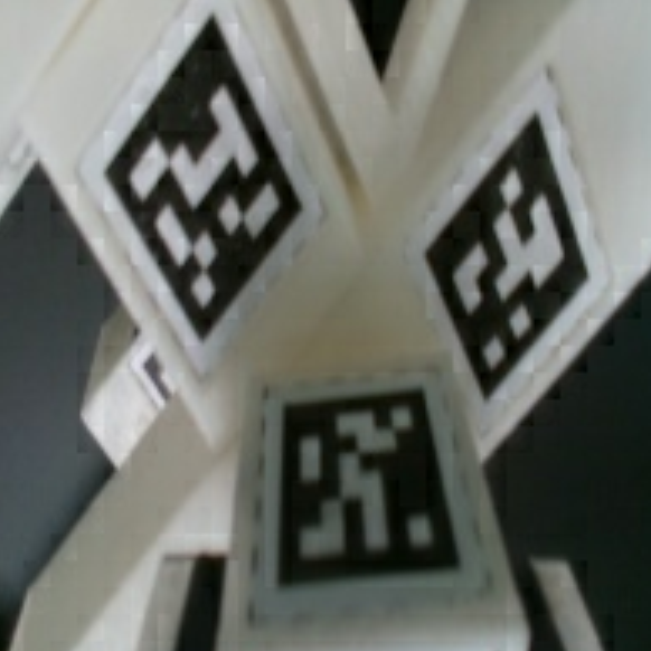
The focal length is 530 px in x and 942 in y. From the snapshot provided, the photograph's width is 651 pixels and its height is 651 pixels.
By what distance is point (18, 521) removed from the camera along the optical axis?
197 mm

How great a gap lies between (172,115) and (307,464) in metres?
0.032

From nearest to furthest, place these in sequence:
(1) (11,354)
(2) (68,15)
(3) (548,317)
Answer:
(2) (68,15) → (3) (548,317) → (1) (11,354)

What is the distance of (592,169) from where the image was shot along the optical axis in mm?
81

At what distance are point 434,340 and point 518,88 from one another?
25 millimetres

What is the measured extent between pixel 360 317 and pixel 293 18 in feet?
0.091

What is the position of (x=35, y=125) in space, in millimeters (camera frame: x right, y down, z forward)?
(-38, -15, 70)

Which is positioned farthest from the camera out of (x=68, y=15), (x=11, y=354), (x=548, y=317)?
(x=11, y=354)

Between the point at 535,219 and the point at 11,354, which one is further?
the point at 11,354

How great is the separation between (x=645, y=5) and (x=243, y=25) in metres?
0.057

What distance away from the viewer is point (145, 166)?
74mm

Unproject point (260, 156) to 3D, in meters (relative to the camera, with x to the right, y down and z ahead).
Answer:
(-0.009, -0.014, 0.075)

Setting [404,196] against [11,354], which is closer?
[404,196]

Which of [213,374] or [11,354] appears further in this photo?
[11,354]

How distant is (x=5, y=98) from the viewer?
0.068m

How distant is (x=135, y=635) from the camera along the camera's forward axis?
93mm

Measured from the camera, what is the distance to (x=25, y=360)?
0.594 ft

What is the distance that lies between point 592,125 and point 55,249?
0.518 ft

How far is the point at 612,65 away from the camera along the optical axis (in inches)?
3.06

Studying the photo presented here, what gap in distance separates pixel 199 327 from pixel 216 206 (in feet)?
0.037

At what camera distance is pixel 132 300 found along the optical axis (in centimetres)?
7.8

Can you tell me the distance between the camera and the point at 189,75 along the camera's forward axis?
7.1 centimetres

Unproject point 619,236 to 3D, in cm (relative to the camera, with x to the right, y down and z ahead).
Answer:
(4.7, -0.8, 8.5)
